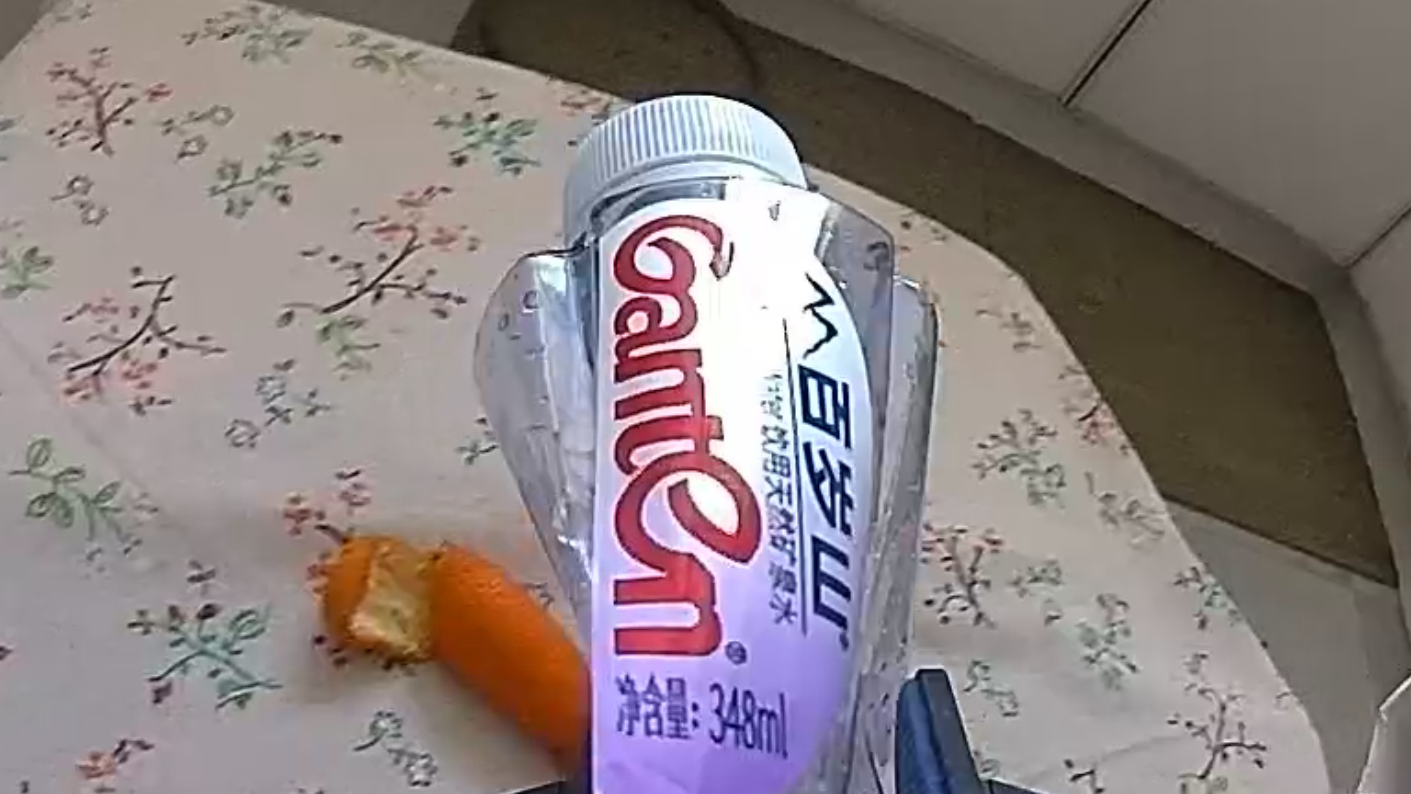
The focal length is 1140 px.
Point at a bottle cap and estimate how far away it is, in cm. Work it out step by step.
Pixel: (634, 146)
Endpoints: (566, 182), (783, 128)
Size in the image = √((783 - 566)² + (182 - 128)²) = 224 px
Physical size ≈ 2.6 cm
Depth = focal length · physical size / size in the image = 1140 · 2.6 / 224 = 13.2 cm
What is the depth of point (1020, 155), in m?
1.100
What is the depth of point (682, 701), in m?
0.096
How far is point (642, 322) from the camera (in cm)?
10.8
